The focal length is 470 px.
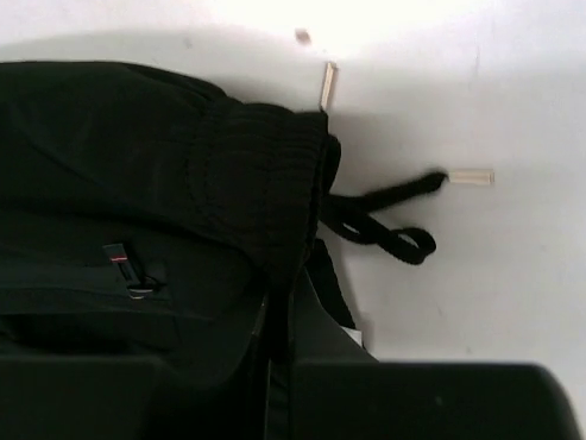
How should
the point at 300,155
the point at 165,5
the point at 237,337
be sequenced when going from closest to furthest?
the point at 237,337 → the point at 300,155 → the point at 165,5

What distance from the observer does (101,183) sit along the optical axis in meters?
0.184

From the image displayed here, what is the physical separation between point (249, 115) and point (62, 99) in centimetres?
8.0

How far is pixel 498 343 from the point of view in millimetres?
243

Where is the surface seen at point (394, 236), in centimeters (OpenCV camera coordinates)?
(4.9, 0.8, 22.7)

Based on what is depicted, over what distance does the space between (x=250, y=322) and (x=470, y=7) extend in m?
0.168

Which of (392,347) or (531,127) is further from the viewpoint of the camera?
(392,347)

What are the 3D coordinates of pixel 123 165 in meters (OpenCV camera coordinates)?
(-0.065, -0.021, 0.181)

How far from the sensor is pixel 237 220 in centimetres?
16.0

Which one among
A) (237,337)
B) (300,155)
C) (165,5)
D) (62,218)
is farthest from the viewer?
(165,5)

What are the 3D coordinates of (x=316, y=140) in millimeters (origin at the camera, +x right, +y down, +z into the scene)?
(9, -28, 165)

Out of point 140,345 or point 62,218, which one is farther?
point 140,345

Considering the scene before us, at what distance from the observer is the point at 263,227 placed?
156 millimetres

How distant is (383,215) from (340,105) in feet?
0.191

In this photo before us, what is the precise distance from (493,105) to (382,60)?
53mm

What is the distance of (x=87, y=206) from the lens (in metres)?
0.192

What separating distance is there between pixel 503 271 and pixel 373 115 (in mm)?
100

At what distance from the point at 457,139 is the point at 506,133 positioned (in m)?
0.022

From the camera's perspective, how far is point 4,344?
0.853 ft

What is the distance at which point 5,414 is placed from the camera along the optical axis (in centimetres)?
3.2

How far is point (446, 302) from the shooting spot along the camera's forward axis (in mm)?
241

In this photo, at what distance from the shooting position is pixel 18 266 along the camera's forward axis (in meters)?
0.203

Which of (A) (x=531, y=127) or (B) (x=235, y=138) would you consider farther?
(A) (x=531, y=127)
